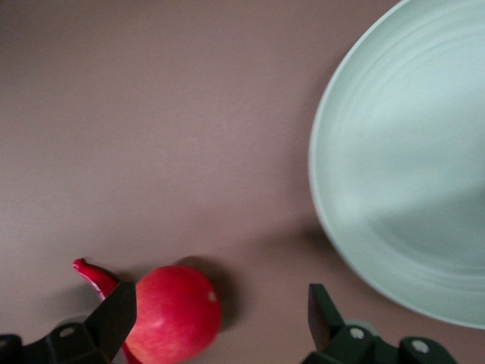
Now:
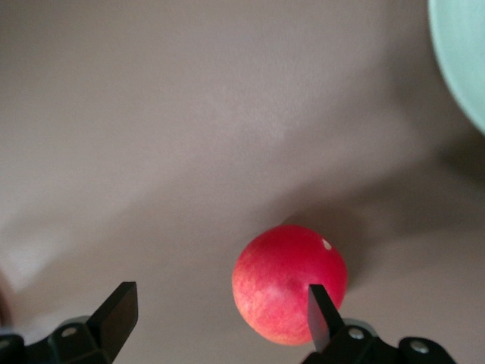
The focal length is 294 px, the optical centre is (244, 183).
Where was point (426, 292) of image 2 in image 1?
[289, 352]
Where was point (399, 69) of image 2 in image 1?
[293, 180]
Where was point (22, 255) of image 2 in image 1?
out of view
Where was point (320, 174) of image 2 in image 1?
[225, 242]
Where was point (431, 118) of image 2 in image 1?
[309, 221]
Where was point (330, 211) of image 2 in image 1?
[228, 273]
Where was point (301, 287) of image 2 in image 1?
[182, 335]
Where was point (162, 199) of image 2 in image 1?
[92, 230]
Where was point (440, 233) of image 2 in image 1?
[305, 307]
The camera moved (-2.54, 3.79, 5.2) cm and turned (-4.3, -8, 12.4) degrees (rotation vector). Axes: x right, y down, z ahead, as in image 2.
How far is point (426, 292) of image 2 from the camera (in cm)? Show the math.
Match in image 1: (289, 352)
Lens distortion: small
Without the rotation = (289, 352) rotated by (4.3, 8, -12.4) degrees = (363, 312)
Parallax in x = 363 - 426 = -63 px
Pixels from centre = 363 - 244 = 119 px
Depth = (focal length * move right - pixels from centre * move ahead) / parallax = (294 * (-2.54) - 119 * 5.2) / (-63) = (-746.76 - 618.8) / (-63) = -1365.56 / (-63) = 21.7 cm
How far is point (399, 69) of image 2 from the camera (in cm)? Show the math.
Match in image 1: (293, 180)
Lens distortion: small
Without the rotation = (293, 180) rotated by (4.3, 8, -12.4) degrees = (332, 142)
Parallax in y = 142 - 69 = 73 px
Pixels from centre = 142 - 183 = -41 px
Depth = (focal length * move down - pixels from centre * move ahead) / parallax = (294 * 3.79 - (-41) * 5.2) / 73 = (1114.26 - (-213.2)) / 73 = 1327.46 / 73 = 18.2 cm
